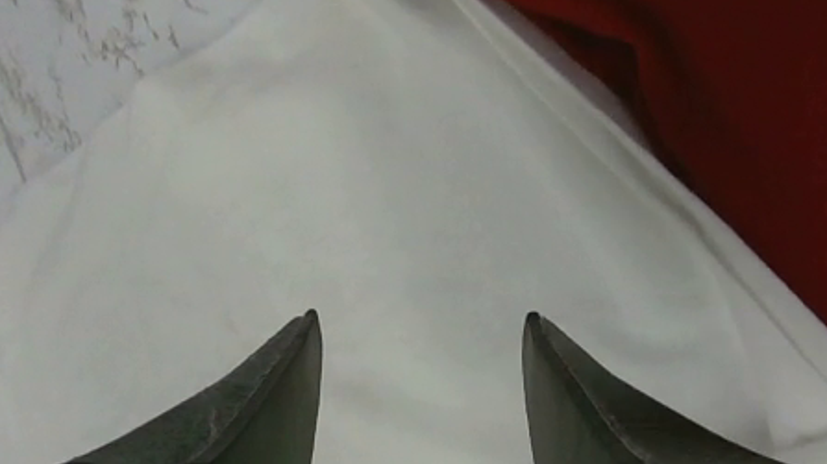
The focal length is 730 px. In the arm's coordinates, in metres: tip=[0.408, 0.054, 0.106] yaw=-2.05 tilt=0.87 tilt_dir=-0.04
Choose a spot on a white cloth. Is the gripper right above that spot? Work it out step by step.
White cloth: pixel (378, 159)
Where the gripper would land: (553, 274)
Gap right in the picture ≈ -0.062 m
Gap up in the picture ≈ 0.037 m
Picture right, in the arm's axes = (cos(yaw), sin(yaw)) = (cos(-2.05), sin(-2.05)) = (-0.461, -0.887)
Picture up, in the arm's axes = (-sin(yaw), cos(yaw)) = (0.887, -0.461)
Move = gap right × picture right + gap up × picture up = -0.062 × (-0.461, -0.887) + 0.037 × (0.887, -0.461) = (0.061, 0.038) m
New position = tip + move = (0.408, 0.054) + (0.061, 0.038) = (0.469, 0.092) m
Distance to move = √(0.061² + 0.038²) = 0.072 m
Lined up (within 0.02 m)? 0.072 ≥ 0.02, so no
